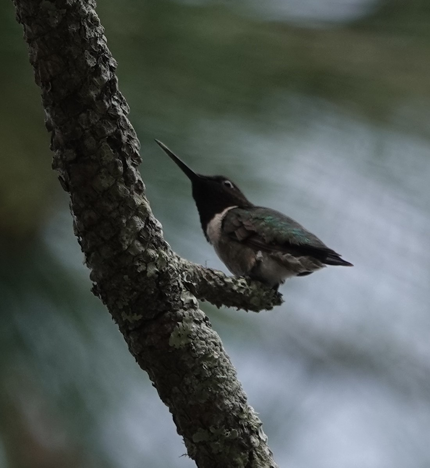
**width of the hummingbird at pixel (253, 232), in inches? Just the number.**
1.0

**What's the range from the camera to the hummingbird at pixel (253, 232), in inches? Just the number.**
12.7

**Quick question, how long is the hummingbird at pixel (253, 232), in inches? Just the number.**
3.1

